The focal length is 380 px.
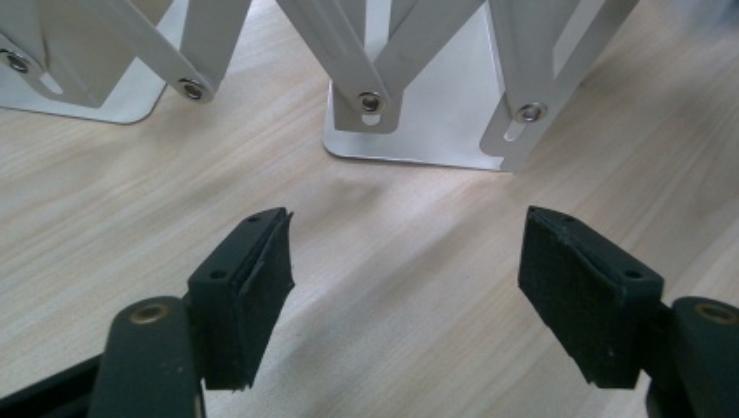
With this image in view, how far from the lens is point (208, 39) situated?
0.111 meters

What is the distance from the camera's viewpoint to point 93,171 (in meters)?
0.154

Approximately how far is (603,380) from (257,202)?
12.7cm

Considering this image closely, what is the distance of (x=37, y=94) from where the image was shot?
0.556 ft

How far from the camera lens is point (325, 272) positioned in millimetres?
142

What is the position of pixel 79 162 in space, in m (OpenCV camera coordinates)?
(-0.121, -0.019, 0.156)

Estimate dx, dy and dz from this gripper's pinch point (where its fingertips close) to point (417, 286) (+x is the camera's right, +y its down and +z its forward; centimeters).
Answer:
(0.8, 2.1, 2.8)

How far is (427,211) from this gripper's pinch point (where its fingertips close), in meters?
0.046

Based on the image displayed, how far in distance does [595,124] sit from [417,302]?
13.0 centimetres

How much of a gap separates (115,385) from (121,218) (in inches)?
4.53

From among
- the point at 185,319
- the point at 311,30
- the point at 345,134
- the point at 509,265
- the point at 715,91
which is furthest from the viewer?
the point at 715,91

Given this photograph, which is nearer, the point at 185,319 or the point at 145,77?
the point at 185,319

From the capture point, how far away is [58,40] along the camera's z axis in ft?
0.403

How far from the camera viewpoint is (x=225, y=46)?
0.114 meters

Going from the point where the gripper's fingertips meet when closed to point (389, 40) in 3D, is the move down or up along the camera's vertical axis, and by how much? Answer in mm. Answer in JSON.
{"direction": "up", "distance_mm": 56}

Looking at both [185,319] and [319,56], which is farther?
[319,56]

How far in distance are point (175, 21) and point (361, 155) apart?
0.131m

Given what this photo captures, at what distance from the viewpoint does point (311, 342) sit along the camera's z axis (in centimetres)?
13.0

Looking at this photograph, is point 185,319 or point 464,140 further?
point 464,140

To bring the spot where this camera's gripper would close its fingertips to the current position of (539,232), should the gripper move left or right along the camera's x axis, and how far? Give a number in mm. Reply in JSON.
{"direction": "right", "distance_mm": 31}

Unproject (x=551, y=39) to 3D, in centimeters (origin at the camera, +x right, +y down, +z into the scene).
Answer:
(5.0, -4.7, 10.4)

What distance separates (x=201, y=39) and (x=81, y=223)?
8.8 centimetres

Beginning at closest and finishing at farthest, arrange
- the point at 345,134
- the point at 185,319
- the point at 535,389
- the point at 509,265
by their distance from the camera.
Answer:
the point at 185,319 → the point at 535,389 → the point at 509,265 → the point at 345,134

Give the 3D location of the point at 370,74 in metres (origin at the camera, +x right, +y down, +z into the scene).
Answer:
(0.000, -0.042, 0.117)

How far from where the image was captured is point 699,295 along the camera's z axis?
0.484 feet

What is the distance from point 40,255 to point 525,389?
0.179m

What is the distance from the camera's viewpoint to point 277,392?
4.79 inches
